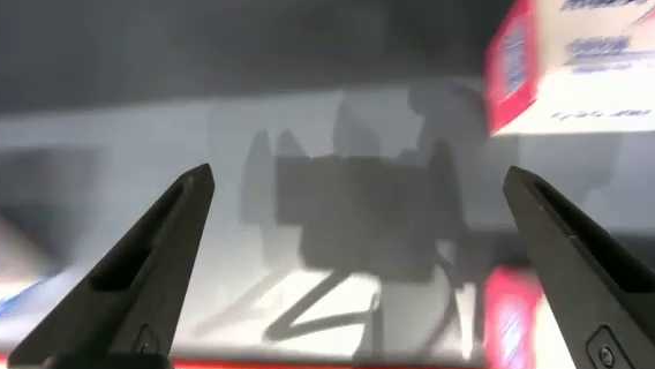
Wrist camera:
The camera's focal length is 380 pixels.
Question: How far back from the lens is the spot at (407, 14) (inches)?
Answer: 7.8 inches

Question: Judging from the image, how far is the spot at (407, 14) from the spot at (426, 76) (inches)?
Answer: 1.4 inches

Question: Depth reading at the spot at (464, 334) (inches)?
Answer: 7.0 inches

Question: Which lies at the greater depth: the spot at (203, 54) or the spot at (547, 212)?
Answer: the spot at (203, 54)

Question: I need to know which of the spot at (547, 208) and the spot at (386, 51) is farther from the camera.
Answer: the spot at (386, 51)

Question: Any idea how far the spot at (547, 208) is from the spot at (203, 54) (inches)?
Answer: 7.4 inches

